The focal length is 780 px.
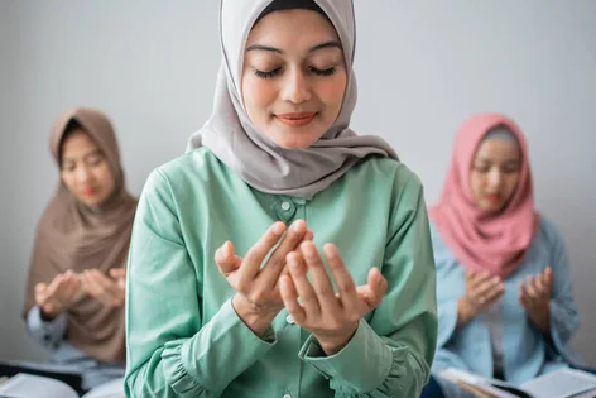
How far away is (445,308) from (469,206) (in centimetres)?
36

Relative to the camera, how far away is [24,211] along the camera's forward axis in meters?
2.73

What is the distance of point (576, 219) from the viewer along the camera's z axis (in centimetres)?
284

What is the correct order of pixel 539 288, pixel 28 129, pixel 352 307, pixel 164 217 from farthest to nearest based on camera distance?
pixel 28 129 > pixel 539 288 > pixel 164 217 > pixel 352 307

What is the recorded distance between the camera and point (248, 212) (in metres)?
0.99

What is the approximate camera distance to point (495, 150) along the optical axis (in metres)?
2.42

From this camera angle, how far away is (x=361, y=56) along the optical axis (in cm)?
277

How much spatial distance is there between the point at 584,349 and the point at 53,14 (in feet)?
7.35

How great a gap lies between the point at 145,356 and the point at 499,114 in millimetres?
1919

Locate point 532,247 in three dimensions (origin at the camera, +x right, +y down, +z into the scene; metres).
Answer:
(0.73, 0.15, 2.47)

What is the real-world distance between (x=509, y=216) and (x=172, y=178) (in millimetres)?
1699

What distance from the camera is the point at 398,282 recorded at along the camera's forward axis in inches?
37.9

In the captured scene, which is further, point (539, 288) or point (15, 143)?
point (15, 143)

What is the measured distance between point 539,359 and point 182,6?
1.65 m

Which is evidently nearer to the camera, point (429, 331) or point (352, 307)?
point (352, 307)

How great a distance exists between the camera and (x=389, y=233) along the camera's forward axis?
100cm

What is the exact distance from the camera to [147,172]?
9.00 feet

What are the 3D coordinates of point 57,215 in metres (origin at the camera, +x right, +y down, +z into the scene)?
(-0.75, 0.05, 2.40)

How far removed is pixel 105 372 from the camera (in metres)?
2.22

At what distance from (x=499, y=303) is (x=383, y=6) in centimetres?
112

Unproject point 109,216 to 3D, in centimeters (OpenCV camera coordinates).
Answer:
(-58, 5, 238)

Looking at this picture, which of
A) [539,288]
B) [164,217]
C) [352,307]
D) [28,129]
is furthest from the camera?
[28,129]

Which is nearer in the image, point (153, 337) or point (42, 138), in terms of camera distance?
point (153, 337)
